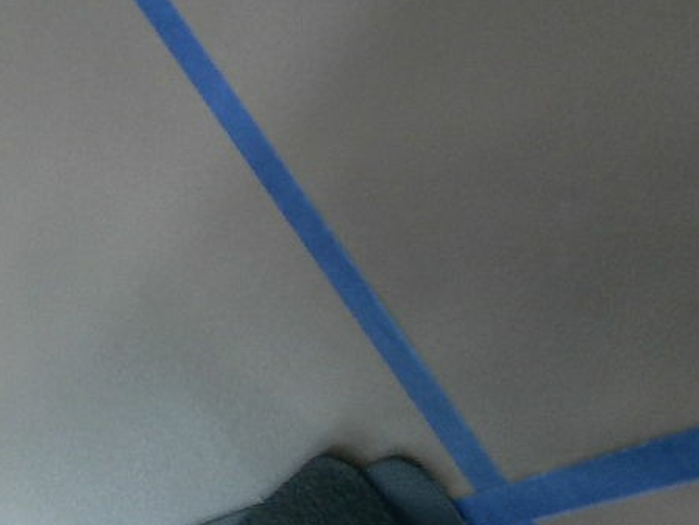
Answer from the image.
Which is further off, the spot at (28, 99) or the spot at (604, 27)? That's the spot at (28, 99).
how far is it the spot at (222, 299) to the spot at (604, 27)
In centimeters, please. That's roughly 12.8 centimetres.
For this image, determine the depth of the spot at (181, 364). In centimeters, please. Roughly 23.4 centimetres.
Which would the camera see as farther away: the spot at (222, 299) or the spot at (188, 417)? The spot at (188, 417) is the more distant one.
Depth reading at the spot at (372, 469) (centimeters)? 19.6 centimetres or so.
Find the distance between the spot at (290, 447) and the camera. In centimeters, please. Around 21.6 centimetres.
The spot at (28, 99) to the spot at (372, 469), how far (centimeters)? Just about 15.9 centimetres.
